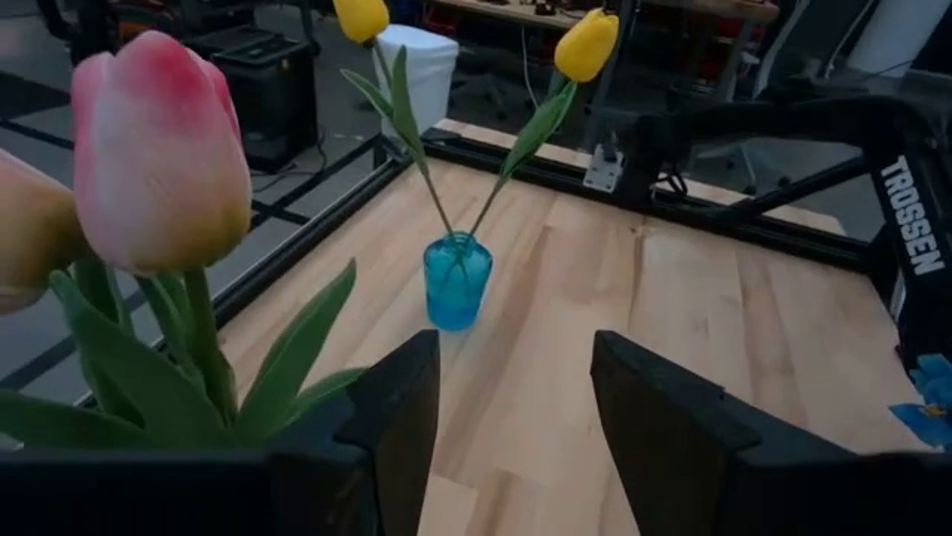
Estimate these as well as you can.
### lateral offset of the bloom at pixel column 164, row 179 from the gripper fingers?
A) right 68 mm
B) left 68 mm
B

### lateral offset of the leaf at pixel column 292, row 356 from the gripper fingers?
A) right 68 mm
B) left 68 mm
B

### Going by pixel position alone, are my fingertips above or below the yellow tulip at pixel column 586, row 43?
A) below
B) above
A

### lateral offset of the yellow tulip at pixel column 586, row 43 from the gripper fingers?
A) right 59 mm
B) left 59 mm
A

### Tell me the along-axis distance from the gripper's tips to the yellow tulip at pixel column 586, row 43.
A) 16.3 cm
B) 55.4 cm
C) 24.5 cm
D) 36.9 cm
C

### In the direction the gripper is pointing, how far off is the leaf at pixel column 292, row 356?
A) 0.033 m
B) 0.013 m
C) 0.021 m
A

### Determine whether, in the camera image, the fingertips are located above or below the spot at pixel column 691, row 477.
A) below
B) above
B

